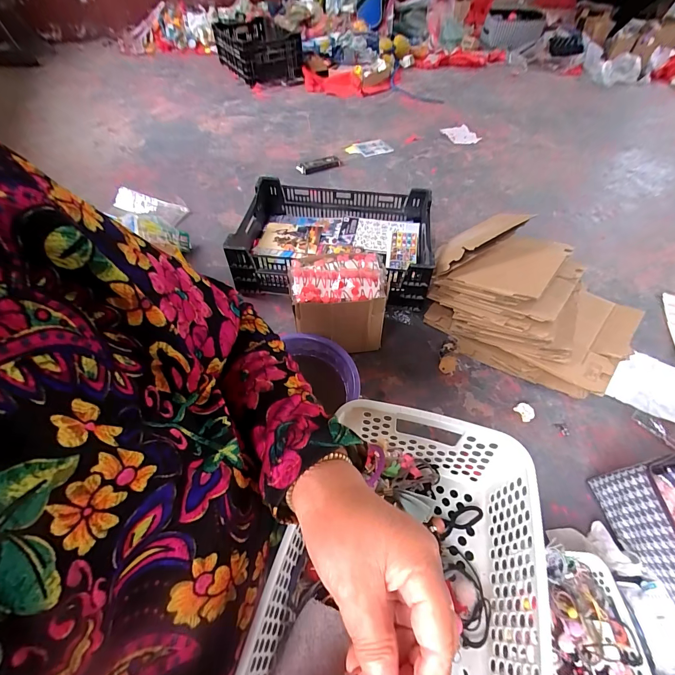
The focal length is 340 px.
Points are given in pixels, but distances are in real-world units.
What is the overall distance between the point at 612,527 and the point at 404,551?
2.595 feet

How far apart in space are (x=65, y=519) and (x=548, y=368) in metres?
1.003

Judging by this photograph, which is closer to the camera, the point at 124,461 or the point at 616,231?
the point at 124,461

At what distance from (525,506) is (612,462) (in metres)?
0.724

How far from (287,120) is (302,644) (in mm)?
2427

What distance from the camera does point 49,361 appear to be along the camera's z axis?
0.154m

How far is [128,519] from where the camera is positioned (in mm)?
172

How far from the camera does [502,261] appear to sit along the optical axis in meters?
0.928

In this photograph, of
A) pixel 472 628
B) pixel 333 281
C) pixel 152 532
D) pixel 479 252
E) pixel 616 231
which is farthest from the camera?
pixel 616 231

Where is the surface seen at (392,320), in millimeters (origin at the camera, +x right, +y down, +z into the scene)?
(170, -54, 1059)

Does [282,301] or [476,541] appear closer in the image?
[476,541]

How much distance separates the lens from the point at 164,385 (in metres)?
0.212

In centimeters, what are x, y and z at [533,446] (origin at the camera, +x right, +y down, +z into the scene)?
(47.6, 26.5, 82.9)

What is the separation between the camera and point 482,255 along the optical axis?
3.102 ft

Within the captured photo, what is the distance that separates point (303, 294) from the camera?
0.799 meters

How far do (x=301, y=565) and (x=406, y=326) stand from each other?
80.6 centimetres

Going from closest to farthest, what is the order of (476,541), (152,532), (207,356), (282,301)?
(152,532) → (207,356) → (476,541) → (282,301)

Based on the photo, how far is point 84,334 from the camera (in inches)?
6.66

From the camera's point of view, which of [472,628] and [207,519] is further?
[472,628]

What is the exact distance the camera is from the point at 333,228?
1229mm

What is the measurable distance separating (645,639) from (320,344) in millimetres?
795

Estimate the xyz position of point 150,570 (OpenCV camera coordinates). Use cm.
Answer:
(-9.7, 12.1, 17.6)

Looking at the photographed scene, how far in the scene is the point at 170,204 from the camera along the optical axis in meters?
1.504
